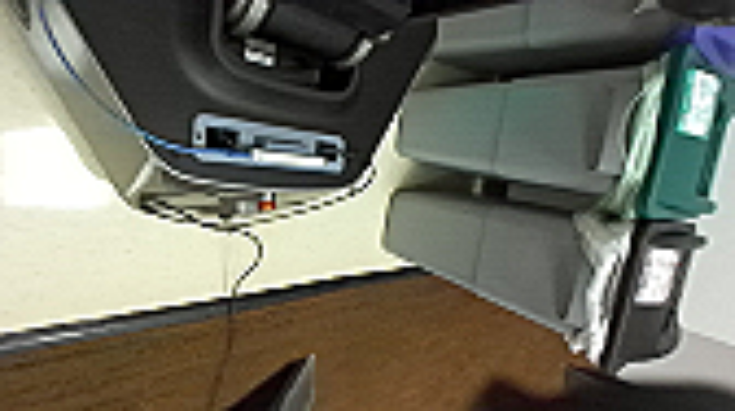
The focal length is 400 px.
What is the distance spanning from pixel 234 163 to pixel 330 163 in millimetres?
149

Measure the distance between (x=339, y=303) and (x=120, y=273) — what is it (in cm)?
56.3

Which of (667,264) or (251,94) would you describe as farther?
(667,264)

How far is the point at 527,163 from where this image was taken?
872 millimetres

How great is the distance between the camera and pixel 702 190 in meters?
0.805

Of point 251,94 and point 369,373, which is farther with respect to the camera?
point 369,373

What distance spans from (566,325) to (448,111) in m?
0.577

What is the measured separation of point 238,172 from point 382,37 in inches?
9.97

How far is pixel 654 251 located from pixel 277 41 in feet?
2.449

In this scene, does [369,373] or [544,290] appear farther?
[369,373]

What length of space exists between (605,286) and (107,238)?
93.5 cm

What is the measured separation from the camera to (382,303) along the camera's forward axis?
1256 mm

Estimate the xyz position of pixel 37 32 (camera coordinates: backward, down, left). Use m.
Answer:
(-0.453, -0.198, 0.377)

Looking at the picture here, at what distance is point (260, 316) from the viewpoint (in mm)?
983

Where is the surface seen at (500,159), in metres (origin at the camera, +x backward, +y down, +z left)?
(-0.922, -0.107, -0.309)

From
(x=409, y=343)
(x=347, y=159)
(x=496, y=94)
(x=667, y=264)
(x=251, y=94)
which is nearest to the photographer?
(x=251, y=94)

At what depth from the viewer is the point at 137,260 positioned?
785 millimetres

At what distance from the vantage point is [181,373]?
875 mm

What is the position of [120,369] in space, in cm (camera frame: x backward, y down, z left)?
(-79.5, 32.9, 49.4)

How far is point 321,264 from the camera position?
1.089 metres

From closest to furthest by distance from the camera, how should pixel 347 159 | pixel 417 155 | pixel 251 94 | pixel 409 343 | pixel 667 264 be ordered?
pixel 251 94 < pixel 347 159 < pixel 667 264 < pixel 417 155 < pixel 409 343

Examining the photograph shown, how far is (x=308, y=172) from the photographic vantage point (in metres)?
0.567

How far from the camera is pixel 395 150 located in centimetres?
119.0
